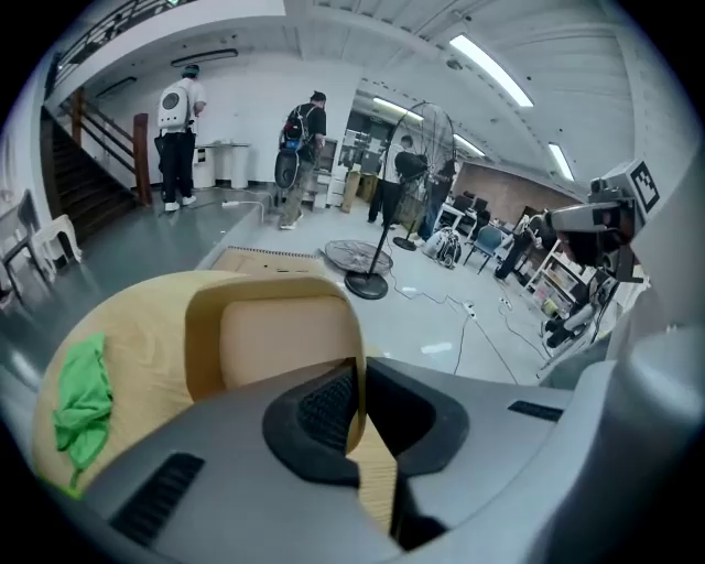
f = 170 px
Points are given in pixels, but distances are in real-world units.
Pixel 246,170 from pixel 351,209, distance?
2.23m
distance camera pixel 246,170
2.19m or so.
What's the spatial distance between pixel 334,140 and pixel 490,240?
Just about 3.29m.
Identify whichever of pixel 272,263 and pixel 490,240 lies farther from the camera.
Pixel 490,240 is further.
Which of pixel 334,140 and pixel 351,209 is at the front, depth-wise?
Pixel 334,140, by the look of it.
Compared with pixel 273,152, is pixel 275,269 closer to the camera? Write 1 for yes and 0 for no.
1
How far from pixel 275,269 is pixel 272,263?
Around 0.08m.
